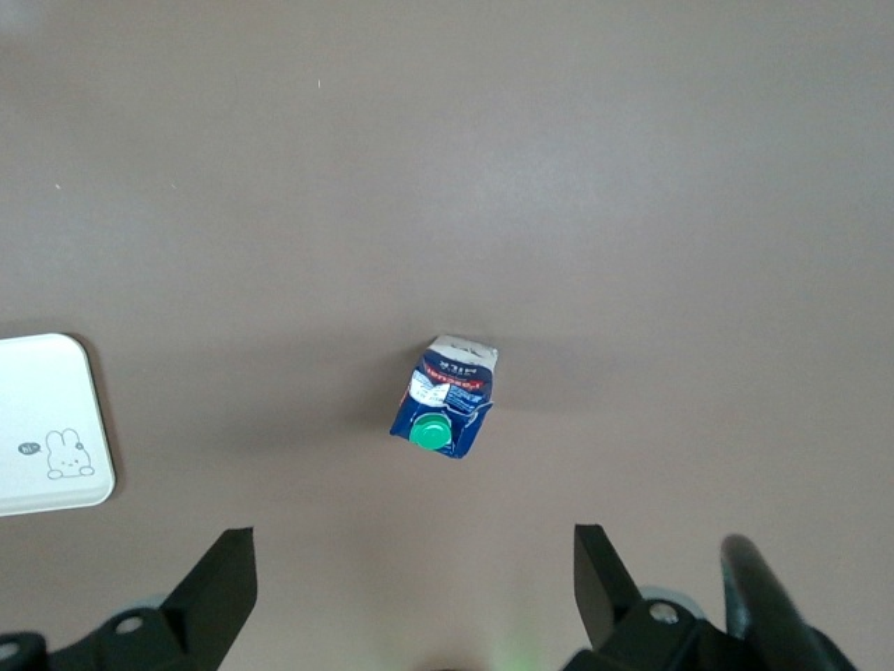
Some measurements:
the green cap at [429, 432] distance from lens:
47 centimetres
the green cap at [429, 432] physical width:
3 centimetres
